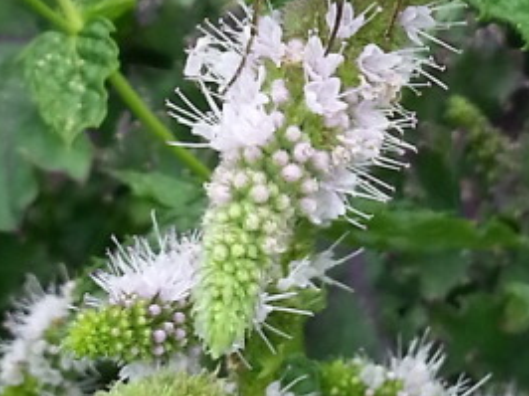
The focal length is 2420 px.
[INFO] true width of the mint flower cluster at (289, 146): 1.5 cm
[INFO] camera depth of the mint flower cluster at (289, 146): 15.7 cm
